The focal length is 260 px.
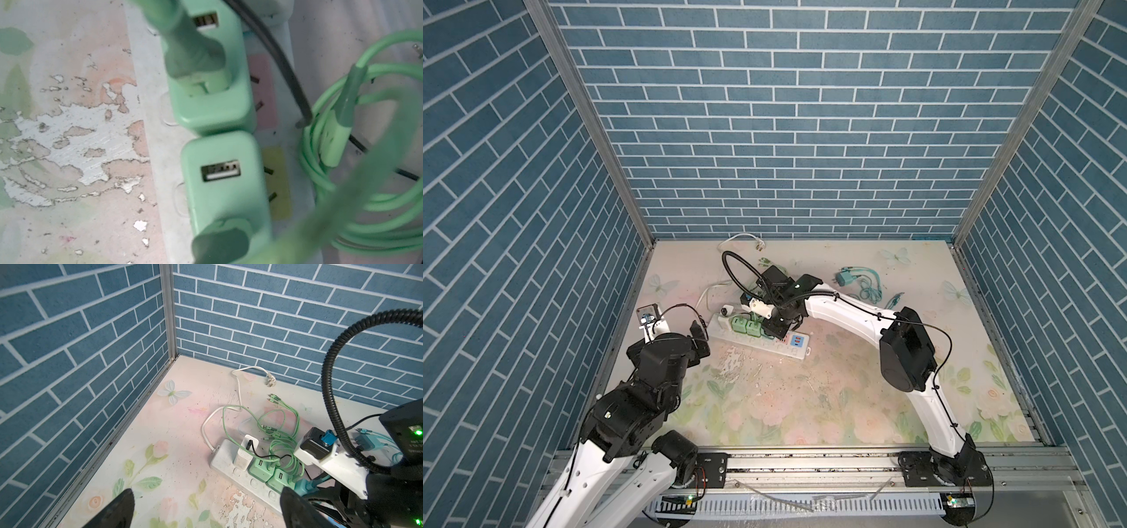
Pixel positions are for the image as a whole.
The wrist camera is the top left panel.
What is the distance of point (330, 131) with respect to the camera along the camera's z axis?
10.5cm

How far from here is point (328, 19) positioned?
0.510ft

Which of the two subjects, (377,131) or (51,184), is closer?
(377,131)

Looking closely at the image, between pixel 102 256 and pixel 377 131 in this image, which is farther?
pixel 102 256

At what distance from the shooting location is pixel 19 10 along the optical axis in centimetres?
19.1

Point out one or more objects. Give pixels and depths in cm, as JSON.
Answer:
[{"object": "white power strip", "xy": [162, 159], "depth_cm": 14.3}]

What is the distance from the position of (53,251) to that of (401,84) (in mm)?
233

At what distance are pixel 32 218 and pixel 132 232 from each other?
0.06m

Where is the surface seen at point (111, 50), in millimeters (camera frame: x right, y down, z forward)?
(-58, -44, 178)

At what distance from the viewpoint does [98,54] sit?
0.18 m

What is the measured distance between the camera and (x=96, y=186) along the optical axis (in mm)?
170

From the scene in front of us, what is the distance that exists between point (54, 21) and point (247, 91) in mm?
156

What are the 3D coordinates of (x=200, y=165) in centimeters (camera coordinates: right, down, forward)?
(-0.3, 1.0, 8.2)

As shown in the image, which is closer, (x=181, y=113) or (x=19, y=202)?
(x=181, y=113)

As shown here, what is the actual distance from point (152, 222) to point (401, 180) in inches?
6.05

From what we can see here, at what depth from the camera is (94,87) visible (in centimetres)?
17.7

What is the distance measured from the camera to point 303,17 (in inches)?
6.23

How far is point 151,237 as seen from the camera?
6.32 inches
